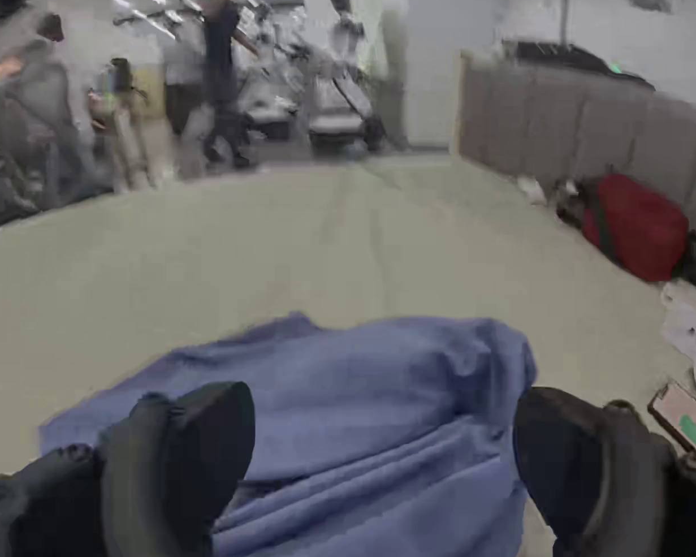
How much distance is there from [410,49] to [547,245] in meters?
2.779

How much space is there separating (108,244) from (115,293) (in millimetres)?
197

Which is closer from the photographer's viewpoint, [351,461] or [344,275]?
[351,461]

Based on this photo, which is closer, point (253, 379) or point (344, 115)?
point (253, 379)

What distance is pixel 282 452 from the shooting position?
0.749ft

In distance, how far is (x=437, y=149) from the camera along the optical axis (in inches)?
120.92

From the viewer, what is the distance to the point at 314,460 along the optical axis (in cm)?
21.9

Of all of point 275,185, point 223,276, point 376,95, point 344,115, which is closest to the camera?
point 223,276

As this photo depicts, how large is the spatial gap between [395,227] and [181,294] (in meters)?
0.392

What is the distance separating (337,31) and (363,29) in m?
0.250

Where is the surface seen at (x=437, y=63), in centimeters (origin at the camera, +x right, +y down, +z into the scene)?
(82.4, -205.4, 252.3)

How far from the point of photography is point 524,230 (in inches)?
23.36

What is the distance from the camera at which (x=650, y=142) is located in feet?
1.413

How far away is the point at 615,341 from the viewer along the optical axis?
0.336 m

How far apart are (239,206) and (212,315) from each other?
362 millimetres

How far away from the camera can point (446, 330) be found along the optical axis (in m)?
0.261

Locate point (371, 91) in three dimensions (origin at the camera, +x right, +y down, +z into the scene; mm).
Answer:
(224, -2097, 3202)

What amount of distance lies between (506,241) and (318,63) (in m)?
2.732

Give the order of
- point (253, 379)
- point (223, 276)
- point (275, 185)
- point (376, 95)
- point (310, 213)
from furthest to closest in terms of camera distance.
point (376, 95)
point (275, 185)
point (310, 213)
point (223, 276)
point (253, 379)

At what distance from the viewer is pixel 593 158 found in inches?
22.97

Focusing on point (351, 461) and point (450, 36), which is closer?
point (351, 461)

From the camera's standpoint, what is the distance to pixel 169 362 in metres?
0.324

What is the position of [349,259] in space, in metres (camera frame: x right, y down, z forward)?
(0.002, -0.030, 0.511)
